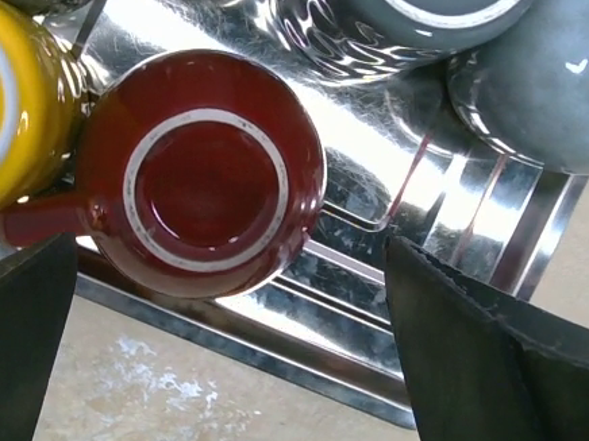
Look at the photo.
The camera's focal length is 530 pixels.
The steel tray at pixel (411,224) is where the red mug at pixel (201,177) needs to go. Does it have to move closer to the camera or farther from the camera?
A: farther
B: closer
A
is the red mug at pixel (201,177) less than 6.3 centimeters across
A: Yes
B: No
B
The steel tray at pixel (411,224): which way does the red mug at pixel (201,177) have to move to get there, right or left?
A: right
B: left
A
